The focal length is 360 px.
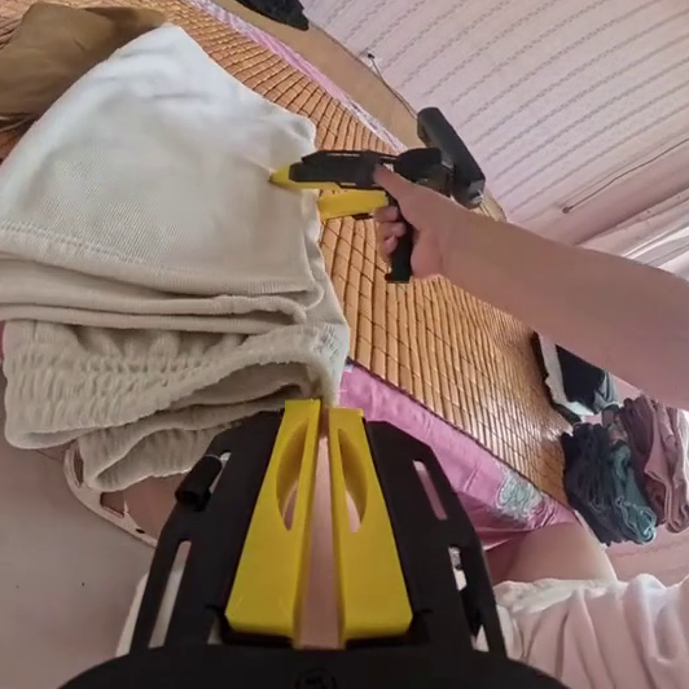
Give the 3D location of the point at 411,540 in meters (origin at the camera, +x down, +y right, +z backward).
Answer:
(0.042, 0.015, -0.070)

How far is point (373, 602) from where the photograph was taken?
2.24 inches

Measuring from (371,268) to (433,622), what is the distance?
0.520 meters

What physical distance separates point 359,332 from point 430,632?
39.6 cm

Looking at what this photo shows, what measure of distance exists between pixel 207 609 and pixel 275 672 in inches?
0.79

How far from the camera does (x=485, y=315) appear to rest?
0.852 meters

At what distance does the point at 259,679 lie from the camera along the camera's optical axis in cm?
3.8

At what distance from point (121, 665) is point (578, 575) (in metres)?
0.759

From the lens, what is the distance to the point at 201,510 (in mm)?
74

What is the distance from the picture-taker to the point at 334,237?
514 millimetres

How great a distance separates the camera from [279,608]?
0.179 ft

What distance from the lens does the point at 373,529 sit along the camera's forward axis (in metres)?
0.073

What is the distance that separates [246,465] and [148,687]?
0.057 meters

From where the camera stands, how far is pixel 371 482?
86 millimetres

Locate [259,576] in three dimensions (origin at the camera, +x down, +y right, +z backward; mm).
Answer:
(45, -17, -60)

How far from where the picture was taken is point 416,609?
5.6 centimetres

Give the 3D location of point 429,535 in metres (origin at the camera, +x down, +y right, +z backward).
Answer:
(0.042, 0.019, -0.072)
